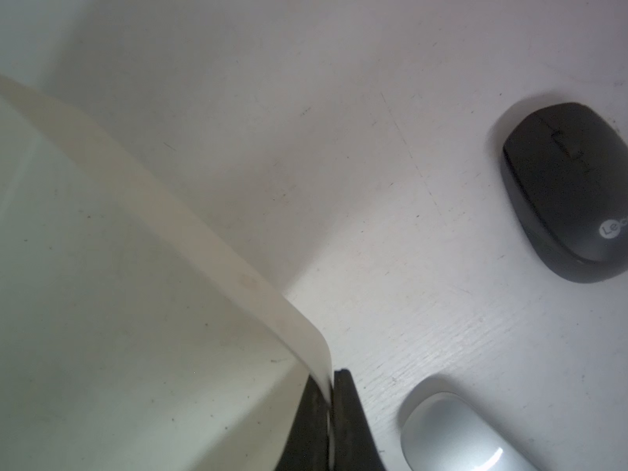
Q1. For the black mouse seen at (581,192) and the silver mouse seen at (457,436), whose distance to the camera is larger?
A1. The silver mouse

Q2. For the surface at (306,443) and the surface at (272,177), whose distance to the camera is larger?
A2. The surface at (272,177)

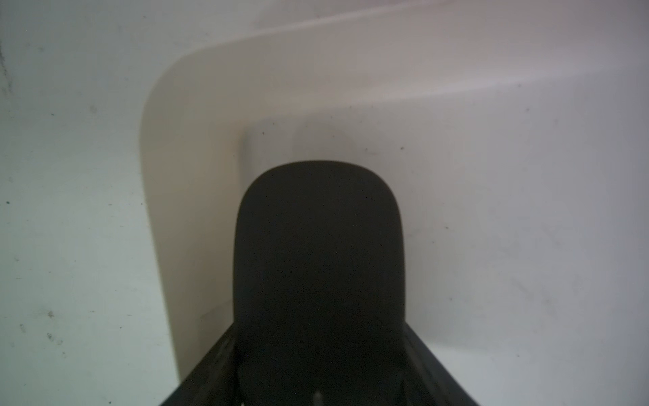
Q3. For the surface at (92,216) and the surface at (567,222), whose distance to the camera is larger?
A3. The surface at (92,216)

Q4. For the surface at (56,217) and the surface at (514,105), whose distance to the camera is larger?
A4. The surface at (56,217)

